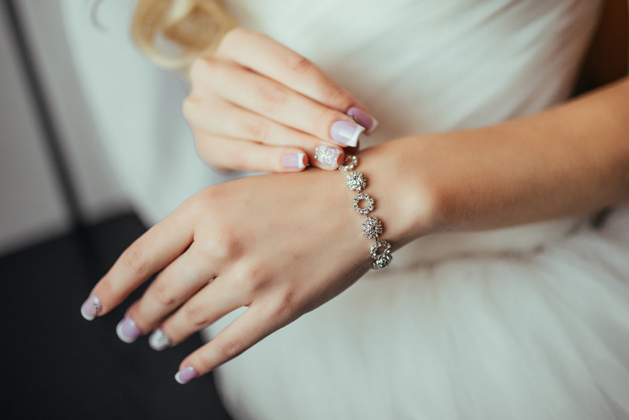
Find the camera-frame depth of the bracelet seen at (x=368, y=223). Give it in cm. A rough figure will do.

26 cm

